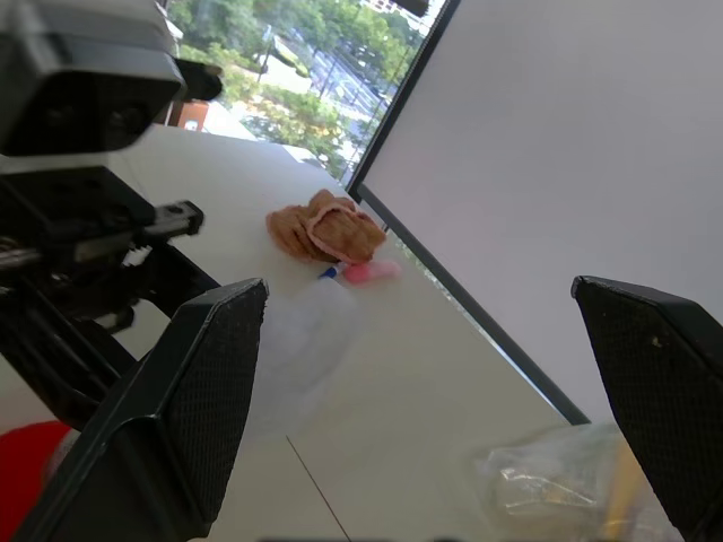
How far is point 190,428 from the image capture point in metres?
0.065

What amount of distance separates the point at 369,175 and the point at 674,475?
1.066 meters

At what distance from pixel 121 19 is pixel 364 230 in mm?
444

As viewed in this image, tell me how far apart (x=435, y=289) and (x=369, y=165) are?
489 mm

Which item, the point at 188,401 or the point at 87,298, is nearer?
the point at 188,401

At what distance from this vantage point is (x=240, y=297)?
0.088 m

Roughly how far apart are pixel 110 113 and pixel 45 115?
0.053 feet

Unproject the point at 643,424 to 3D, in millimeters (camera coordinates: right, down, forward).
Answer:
(50, 27, 77)

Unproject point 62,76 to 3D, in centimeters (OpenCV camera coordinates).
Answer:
(-6.8, -4.5, 10.3)

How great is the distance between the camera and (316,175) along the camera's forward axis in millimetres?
821

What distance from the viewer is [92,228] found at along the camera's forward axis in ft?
0.455

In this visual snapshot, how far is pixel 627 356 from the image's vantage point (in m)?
0.082

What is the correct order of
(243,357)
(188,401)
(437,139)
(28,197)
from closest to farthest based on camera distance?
(188,401) → (243,357) → (28,197) → (437,139)

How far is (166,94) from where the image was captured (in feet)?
0.423

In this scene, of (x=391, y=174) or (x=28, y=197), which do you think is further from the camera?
(x=391, y=174)

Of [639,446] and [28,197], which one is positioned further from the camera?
[28,197]

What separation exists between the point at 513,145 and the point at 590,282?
0.856 meters

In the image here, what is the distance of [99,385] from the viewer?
0.127 metres

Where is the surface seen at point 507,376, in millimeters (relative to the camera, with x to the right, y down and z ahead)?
(212, 147, 619)

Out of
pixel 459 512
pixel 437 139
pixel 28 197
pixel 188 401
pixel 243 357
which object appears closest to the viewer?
pixel 188 401

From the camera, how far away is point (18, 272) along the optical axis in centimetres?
13.1

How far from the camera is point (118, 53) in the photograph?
113mm

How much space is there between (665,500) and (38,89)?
0.150 m
